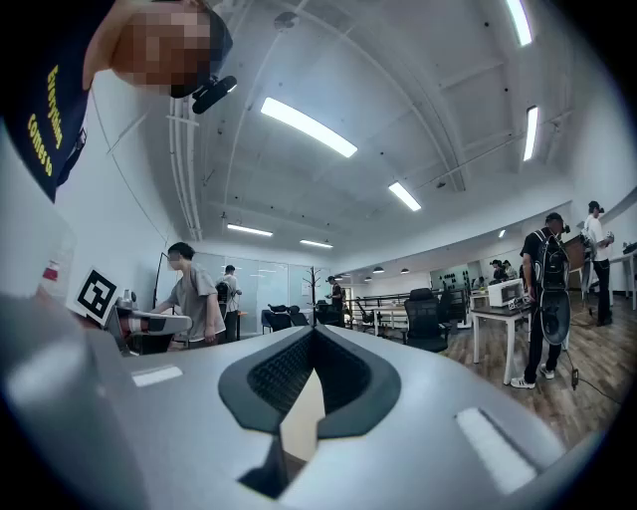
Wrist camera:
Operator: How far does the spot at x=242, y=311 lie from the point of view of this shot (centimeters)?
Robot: Around 405.0 cm.
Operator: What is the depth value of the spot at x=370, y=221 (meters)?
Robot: 5.228 m or so.
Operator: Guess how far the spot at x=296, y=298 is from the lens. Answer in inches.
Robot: That's 203.8 in.
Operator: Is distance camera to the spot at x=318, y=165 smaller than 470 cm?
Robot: Yes
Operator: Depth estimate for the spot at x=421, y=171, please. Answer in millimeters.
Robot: I'd estimate 2817 mm.
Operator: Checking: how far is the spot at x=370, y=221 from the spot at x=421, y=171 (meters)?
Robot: I'd say 2.567 m.
